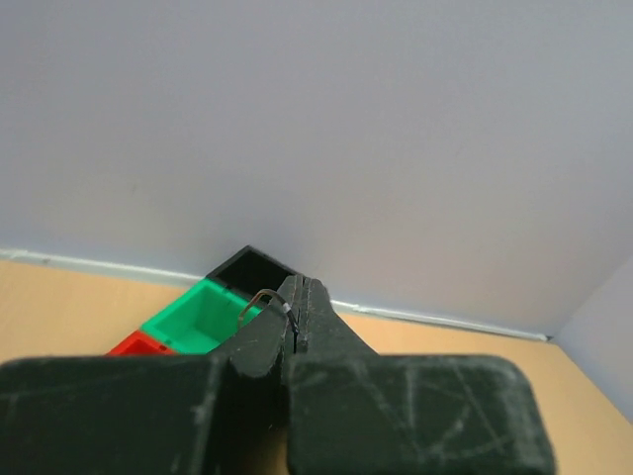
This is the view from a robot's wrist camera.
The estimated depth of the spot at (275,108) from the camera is 0.50 meters.
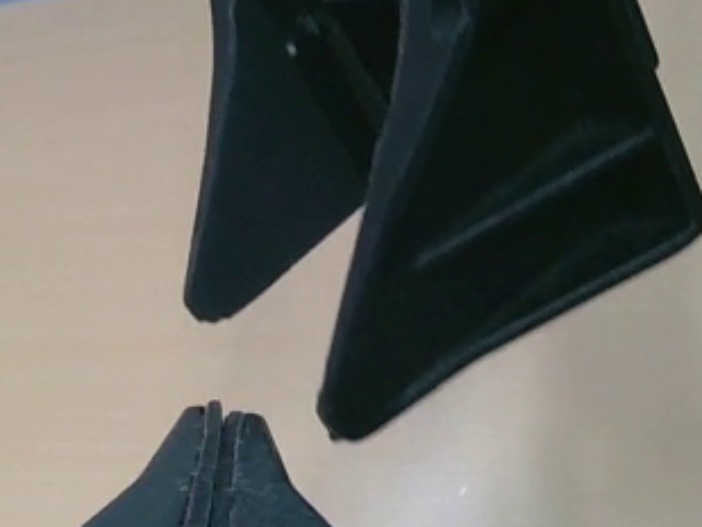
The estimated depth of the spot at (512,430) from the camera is 0.38 meters.
